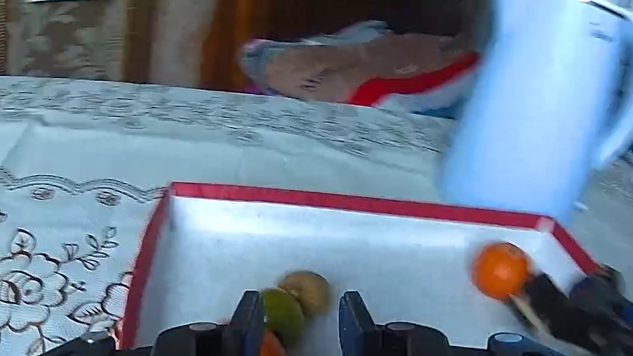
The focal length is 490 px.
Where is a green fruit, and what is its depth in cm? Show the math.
Location: (285, 318)
Edge pixels: (280, 289), (289, 348)
Span in the image = sqrt((289 - 280)^2 + (348 - 289)^2) = 60 px
Real span: about 3.1 cm
Depth = focal length * real span / span in the image = 490 * 3.1 / 60 = 25.3 cm
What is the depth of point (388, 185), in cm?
46.7
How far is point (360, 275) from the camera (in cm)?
32.7
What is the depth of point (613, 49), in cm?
36.4
